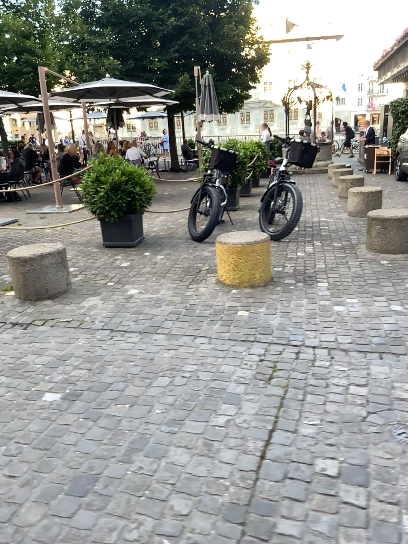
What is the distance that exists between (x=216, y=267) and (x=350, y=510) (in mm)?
2610

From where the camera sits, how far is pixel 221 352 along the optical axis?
2863 mm

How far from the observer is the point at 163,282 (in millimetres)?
4289

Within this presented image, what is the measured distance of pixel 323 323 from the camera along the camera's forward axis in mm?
3240

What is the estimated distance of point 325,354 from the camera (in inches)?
109

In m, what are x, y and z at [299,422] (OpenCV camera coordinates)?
(0.45, 0.72, 2.09)

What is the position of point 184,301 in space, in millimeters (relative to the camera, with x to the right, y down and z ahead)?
(-151, 297, 3773)

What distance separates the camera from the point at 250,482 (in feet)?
5.70

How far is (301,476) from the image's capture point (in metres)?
1.75

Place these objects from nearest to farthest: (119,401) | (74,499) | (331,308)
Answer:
(74,499) → (119,401) → (331,308)

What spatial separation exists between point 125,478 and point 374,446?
1.04m

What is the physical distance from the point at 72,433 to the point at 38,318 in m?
1.71

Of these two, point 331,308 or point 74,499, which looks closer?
point 74,499

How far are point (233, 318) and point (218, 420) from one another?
4.27ft

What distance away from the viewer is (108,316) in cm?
355

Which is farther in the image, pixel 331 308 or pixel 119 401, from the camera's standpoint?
pixel 331 308

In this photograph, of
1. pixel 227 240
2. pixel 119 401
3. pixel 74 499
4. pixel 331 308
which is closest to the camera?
pixel 74 499

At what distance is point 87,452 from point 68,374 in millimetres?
787

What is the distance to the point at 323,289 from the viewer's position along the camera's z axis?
12.8 feet

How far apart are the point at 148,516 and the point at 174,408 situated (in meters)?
0.69

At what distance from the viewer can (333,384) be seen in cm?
242

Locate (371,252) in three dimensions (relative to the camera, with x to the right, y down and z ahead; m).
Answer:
(1.79, -0.14, 4.80)
